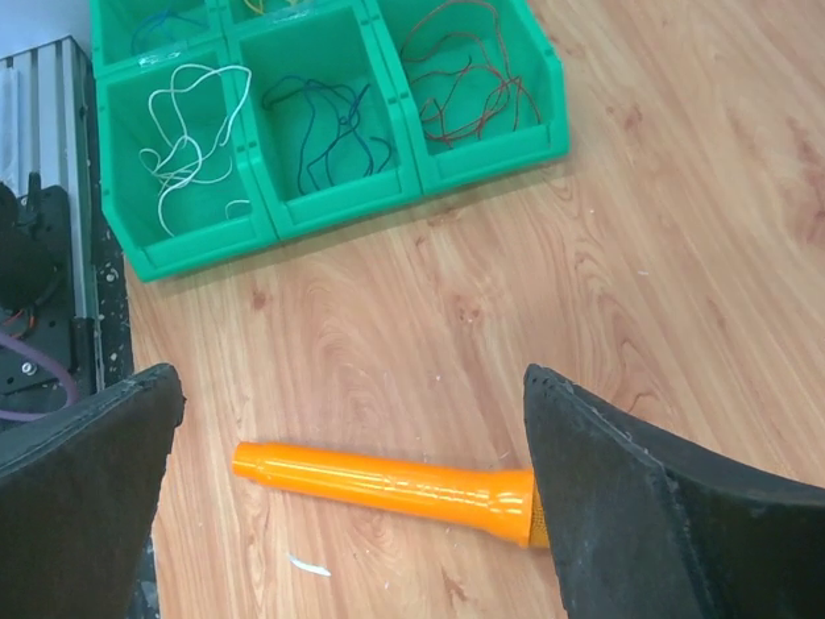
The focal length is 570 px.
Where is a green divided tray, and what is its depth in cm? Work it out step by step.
Pixel: (338, 42)
Opposite edges: (100, 141), (565, 112)
Size in pixels = √((565 − 100)² + (141 − 112)²) = 466 px
True size ≈ 37.2 cm
Depth = focal length × true size ÷ size in pixels = 570 × 37.2 ÷ 466 = 45.5 cm
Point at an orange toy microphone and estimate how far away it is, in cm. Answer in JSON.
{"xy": [488, 501], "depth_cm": 34.8}
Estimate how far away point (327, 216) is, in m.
0.453
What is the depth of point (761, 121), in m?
0.458
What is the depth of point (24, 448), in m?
0.089
